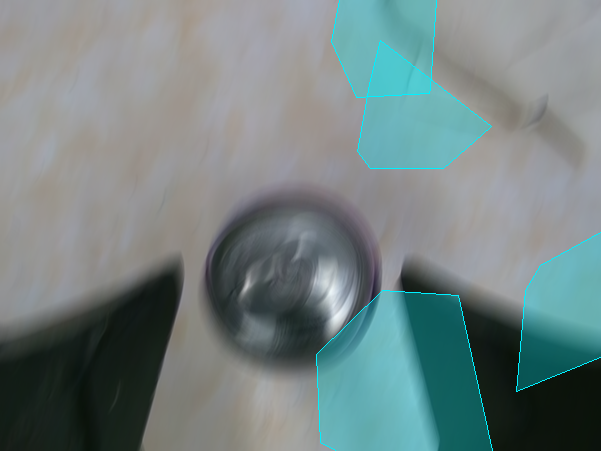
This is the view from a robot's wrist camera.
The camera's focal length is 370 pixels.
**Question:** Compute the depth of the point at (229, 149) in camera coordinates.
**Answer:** 245 mm.

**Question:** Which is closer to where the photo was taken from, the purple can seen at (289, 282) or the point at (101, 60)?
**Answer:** The purple can seen at (289, 282).

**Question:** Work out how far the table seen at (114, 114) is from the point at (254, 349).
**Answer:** 208 mm.

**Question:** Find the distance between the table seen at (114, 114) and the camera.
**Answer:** 250 mm.

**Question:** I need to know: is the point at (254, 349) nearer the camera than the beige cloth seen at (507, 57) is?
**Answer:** Yes.

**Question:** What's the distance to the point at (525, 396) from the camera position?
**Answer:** 70 mm.

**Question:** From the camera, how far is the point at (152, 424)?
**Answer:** 222 mm.

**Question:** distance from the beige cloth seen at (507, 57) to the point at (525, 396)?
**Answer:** 215 mm.

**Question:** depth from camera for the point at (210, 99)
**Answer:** 250 mm.

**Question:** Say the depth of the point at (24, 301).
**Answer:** 234 mm.

